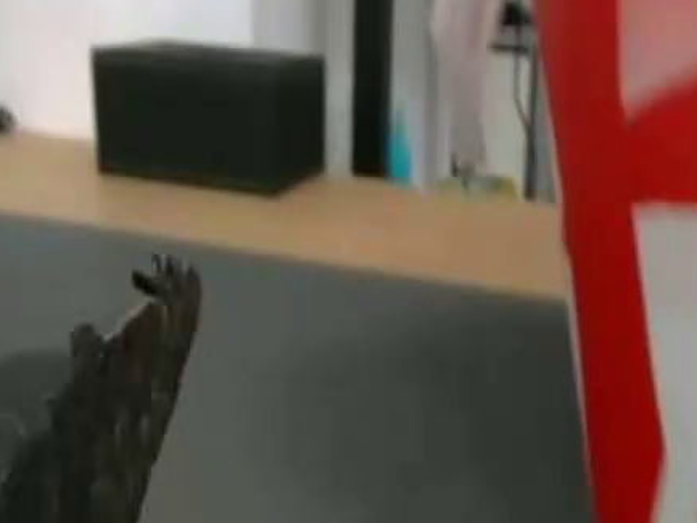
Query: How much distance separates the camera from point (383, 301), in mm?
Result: Roughly 604 millimetres.
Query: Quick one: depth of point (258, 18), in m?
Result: Maybe 0.932 metres.
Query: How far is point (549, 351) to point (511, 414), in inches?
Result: Estimated: 3.4 inches.
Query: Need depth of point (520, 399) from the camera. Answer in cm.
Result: Close to 47.8 centimetres.
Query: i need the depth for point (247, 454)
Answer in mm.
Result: Point (247, 454) sits about 417 millimetres away.
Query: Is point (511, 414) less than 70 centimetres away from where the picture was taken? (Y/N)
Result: Y
